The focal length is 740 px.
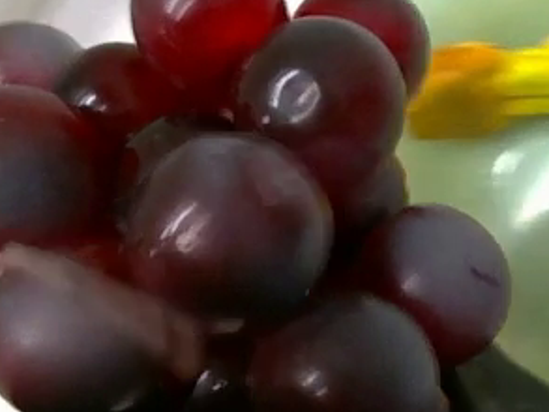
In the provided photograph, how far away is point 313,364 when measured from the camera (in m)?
0.089

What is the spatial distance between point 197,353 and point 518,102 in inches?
7.55

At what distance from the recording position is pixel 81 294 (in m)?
0.093

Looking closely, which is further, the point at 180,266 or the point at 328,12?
the point at 328,12

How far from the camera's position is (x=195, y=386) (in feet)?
0.327

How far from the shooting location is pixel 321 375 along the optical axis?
3.46 inches

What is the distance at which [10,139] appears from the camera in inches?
3.88

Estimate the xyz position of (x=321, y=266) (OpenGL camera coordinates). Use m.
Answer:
(0.006, -0.008, -0.095)

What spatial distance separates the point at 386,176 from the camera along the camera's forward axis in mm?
108

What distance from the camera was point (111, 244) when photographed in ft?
0.338

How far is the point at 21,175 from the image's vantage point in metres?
0.098

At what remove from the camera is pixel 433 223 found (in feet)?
0.341

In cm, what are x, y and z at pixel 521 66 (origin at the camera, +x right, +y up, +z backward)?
(8.2, 4.7, -23.9)

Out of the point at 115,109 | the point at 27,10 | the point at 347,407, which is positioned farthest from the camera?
the point at 27,10

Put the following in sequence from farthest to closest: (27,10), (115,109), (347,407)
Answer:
(27,10), (115,109), (347,407)

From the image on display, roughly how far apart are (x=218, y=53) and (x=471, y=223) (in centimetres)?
4.4

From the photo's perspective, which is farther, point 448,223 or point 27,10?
point 27,10

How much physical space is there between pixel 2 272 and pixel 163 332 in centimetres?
2.3

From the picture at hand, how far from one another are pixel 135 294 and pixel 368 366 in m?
0.030

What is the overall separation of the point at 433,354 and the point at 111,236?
47mm

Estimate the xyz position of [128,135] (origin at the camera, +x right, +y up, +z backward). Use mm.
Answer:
(-21, 10, -109)

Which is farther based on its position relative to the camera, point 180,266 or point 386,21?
point 386,21

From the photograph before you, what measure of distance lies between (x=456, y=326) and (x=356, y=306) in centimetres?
1.7
